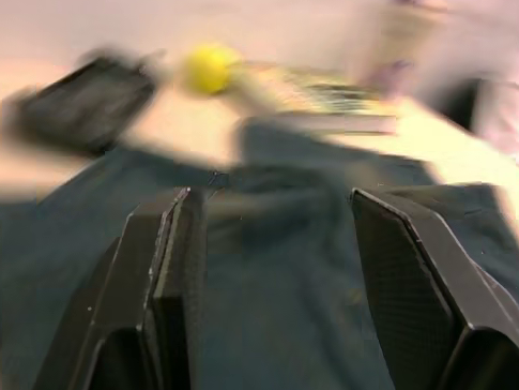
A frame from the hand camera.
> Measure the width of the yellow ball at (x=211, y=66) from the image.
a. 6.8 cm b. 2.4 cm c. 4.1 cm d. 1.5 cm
a. 6.8 cm
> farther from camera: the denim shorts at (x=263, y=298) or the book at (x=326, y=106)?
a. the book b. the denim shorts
a. the book
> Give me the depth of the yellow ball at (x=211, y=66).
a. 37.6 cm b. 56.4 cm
b. 56.4 cm
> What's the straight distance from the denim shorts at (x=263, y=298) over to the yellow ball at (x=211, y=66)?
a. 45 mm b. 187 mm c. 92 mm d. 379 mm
d. 379 mm
